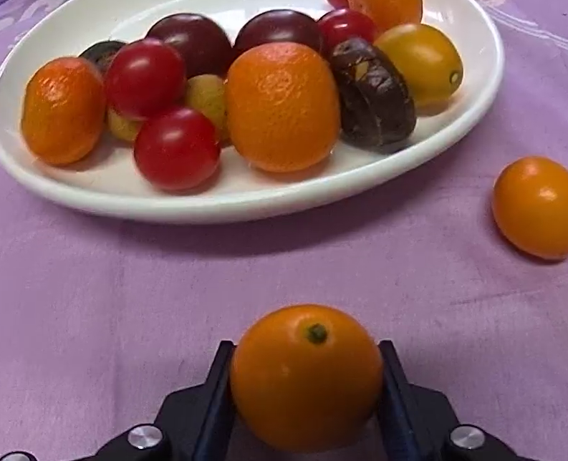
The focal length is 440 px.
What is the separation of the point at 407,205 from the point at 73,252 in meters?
0.128

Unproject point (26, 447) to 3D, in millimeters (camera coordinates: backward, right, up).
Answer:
(-112, -85, -69)

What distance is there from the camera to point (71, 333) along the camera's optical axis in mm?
136

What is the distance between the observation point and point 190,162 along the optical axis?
0.469ft

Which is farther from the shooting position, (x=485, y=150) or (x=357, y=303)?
(x=485, y=150)

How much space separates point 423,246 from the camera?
5.87 inches

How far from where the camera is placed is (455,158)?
172 mm

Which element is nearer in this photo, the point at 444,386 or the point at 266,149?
the point at 444,386

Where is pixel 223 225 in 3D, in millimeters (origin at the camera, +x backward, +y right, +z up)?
(-158, -22, 2)

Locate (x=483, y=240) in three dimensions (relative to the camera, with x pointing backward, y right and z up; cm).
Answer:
(-14.9, 7.3, -0.3)

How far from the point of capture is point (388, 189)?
16.5 cm

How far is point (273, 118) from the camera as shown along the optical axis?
135mm

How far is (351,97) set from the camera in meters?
0.142

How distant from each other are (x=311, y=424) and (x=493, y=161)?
0.451ft

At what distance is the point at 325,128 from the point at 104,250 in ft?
0.299

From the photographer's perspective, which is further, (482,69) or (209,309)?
(482,69)

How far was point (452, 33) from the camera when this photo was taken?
203mm

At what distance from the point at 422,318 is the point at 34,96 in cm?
16.2

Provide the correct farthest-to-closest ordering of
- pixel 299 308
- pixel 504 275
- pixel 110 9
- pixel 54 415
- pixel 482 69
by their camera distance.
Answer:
pixel 110 9, pixel 482 69, pixel 504 275, pixel 54 415, pixel 299 308

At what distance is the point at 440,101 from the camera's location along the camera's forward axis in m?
0.164

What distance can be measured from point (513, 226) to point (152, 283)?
0.412 ft

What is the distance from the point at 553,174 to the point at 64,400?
0.179 m

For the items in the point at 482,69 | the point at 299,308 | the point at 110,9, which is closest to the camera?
the point at 299,308
